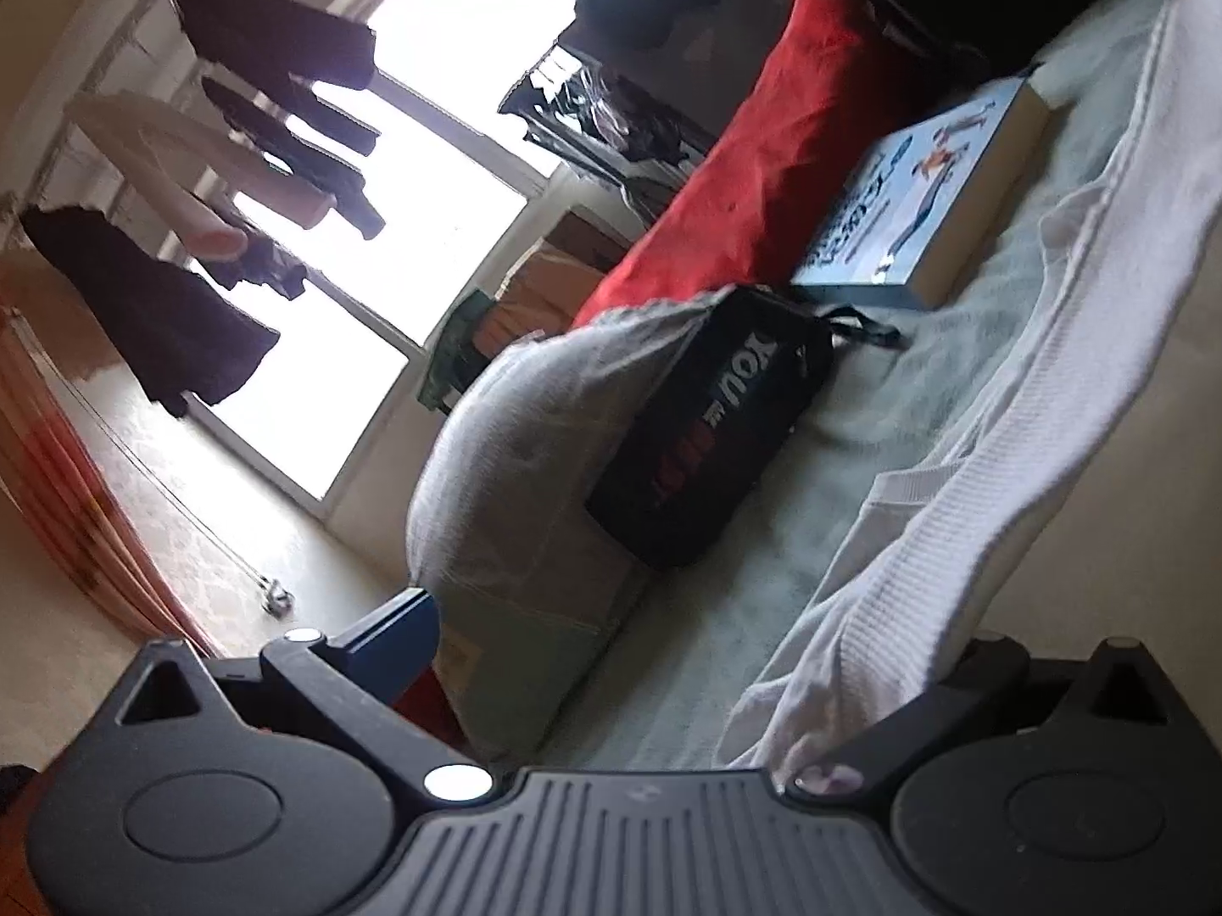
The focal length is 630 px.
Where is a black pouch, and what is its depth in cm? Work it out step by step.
Pixel: (733, 394)
Edge pixels: (611, 534), (818, 314)
Size in the image = √((818 - 611)² + (534 - 314)²) = 302 px
Actual size ≈ 20.9 cm
Depth = focal length × actual size / size in the image = 630 × 20.9 / 302 = 43.6 cm
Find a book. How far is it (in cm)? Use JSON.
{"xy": [927, 192], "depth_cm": 37.3}
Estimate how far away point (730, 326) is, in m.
0.44
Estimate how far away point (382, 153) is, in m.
2.15
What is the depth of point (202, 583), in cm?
153.5
